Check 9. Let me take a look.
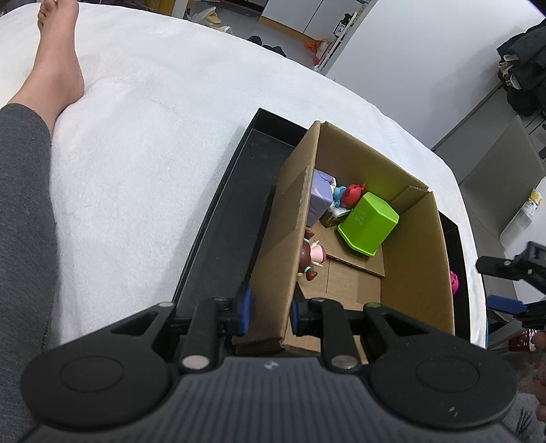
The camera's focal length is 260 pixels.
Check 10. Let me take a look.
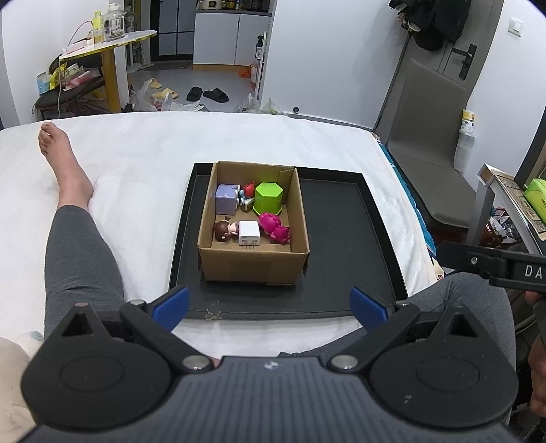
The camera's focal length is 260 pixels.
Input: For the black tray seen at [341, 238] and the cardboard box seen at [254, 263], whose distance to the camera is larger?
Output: black tray
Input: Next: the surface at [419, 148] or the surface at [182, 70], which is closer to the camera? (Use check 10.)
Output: surface at [419, 148]
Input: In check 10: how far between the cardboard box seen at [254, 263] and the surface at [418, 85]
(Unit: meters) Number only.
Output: 0.934
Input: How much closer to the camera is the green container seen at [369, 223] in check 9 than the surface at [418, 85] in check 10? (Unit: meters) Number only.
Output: 0.519
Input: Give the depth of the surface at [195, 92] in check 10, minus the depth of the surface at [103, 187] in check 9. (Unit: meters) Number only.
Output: 1.556
